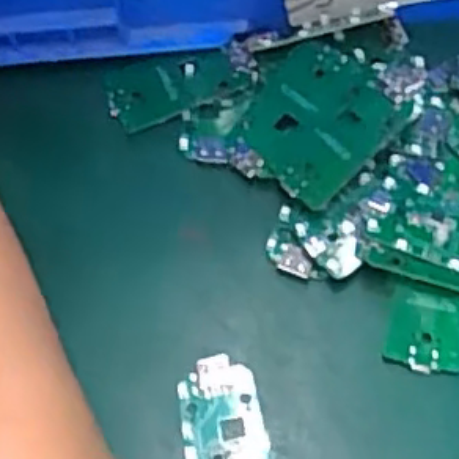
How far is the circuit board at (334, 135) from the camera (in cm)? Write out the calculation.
Endpoints: (371, 64), (267, 172)
Physical size ≈ 6.2 cm
Size in pixels = √((371 − 267)² + (172 − 64)²) = 150 px
Focal length ≈ 900 px
Distance = focal length × physical size ÷ size in pixels = 900 × 6.2 ÷ 150 = 37.2 cm
